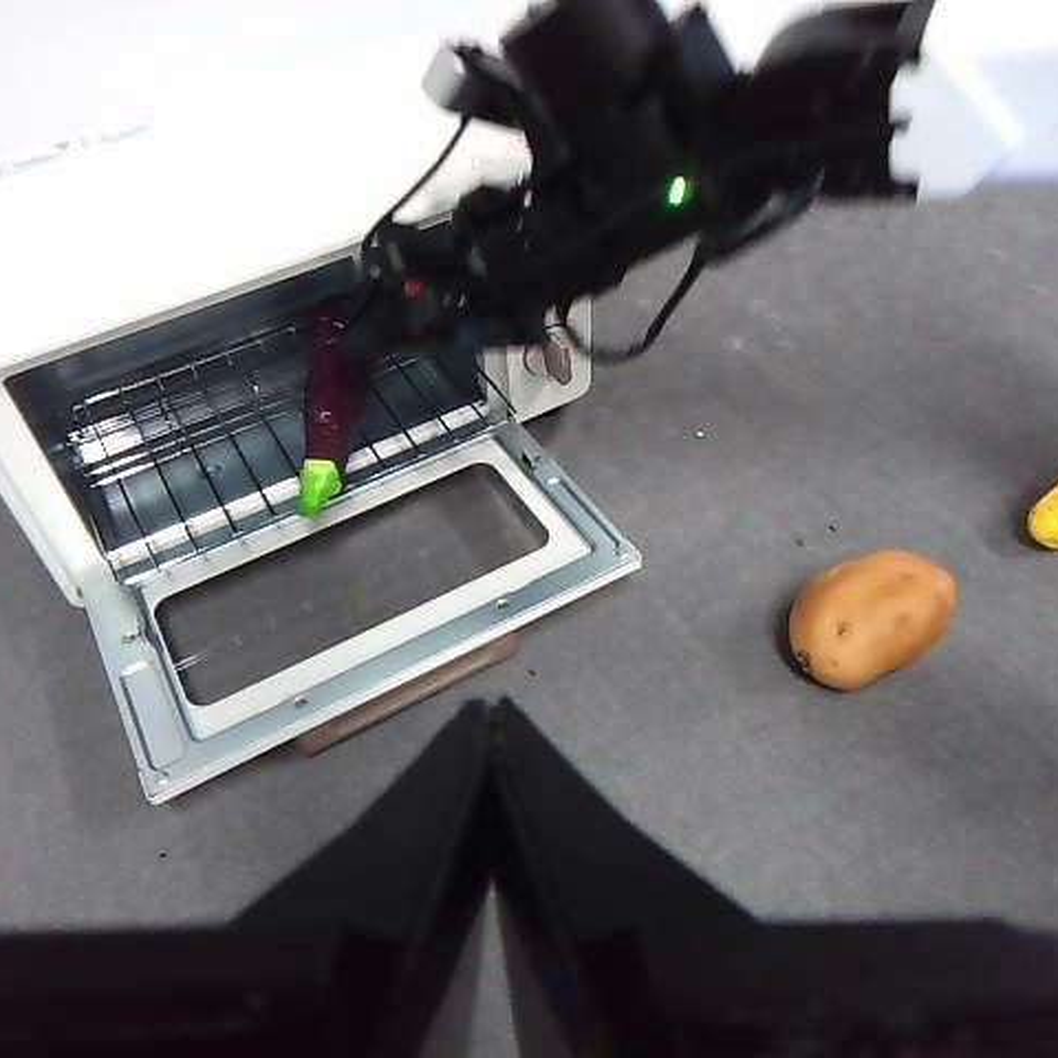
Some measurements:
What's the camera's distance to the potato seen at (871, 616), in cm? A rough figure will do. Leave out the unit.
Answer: 52
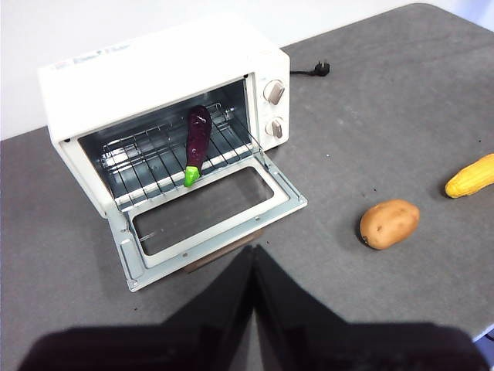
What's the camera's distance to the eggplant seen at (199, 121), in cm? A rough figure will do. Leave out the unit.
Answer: 58
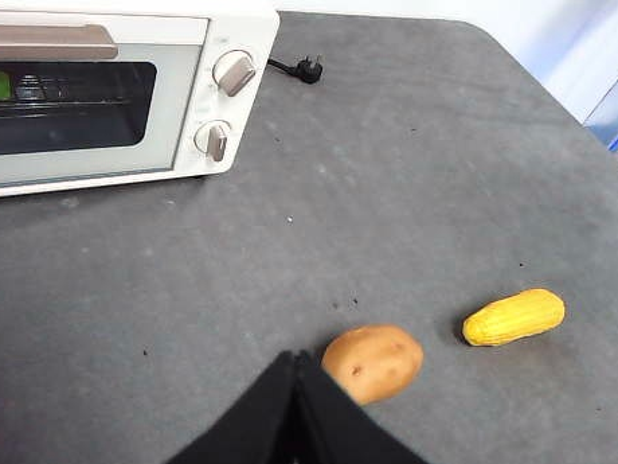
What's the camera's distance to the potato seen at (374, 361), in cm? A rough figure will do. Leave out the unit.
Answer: 49
